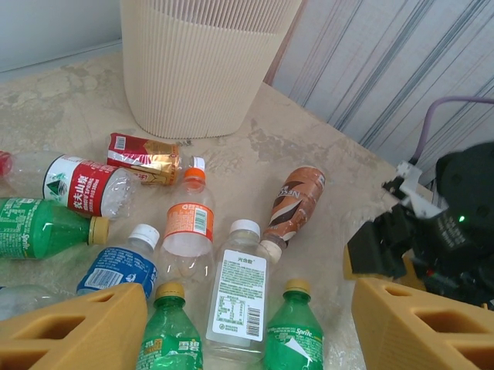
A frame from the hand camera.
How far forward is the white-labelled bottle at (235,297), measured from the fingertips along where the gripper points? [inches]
6 inches.
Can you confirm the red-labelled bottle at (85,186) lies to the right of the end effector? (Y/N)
N.
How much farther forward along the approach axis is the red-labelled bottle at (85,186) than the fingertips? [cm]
22 centimetres.
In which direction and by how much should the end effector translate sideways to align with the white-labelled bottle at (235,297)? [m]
0.01 metres left.
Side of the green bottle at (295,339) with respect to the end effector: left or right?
Right.
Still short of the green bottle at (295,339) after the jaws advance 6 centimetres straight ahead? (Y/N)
Y.
